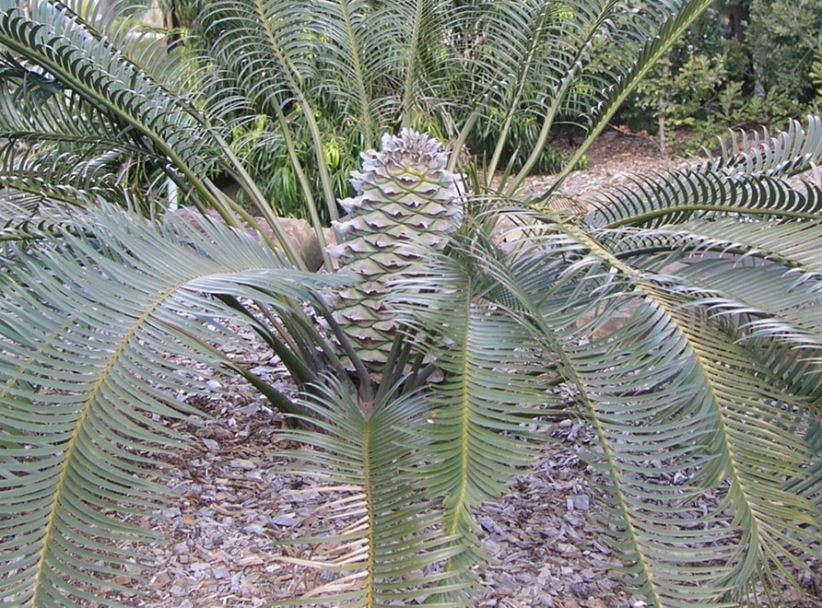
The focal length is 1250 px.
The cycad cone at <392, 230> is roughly 0.23 m across.
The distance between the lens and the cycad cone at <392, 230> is 2.77 m.
